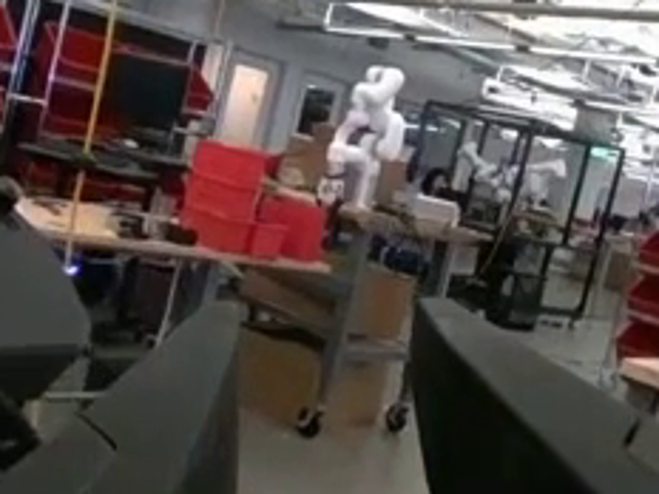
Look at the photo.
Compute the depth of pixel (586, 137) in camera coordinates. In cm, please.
Approx. 542.0cm

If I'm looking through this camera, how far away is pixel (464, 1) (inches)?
Approx. 209.3in

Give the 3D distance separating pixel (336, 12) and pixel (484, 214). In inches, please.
Approx. 57.7in

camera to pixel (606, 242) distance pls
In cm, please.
Approx. 544.9cm

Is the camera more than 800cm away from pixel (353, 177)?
No

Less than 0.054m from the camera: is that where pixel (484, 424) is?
No

